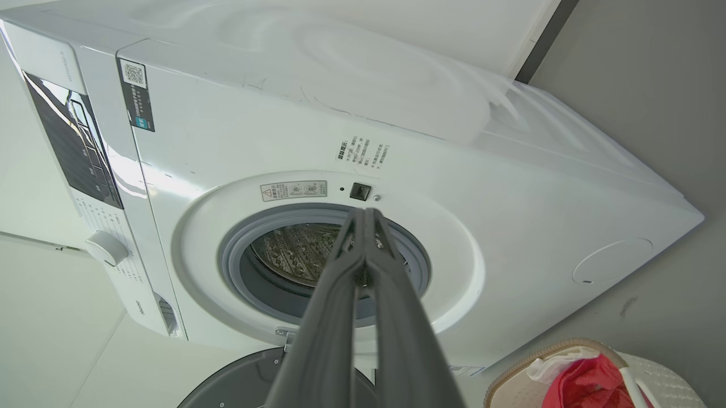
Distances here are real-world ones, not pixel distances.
- Any idea how far point (483, 124) is from point (343, 158)?
- 191 millimeters
- Which sits in front relative to the camera, point (135, 301) or point (101, 286)?
- point (135, 301)
- Which is nearer in depth, point (587, 261) or point (343, 158)?
- point (343, 158)
- Point (483, 124) and point (649, 114): how much farther off is the second one?
- 121 millimeters
- How much distance separates the camera from point (395, 109)?
- 299 millimeters
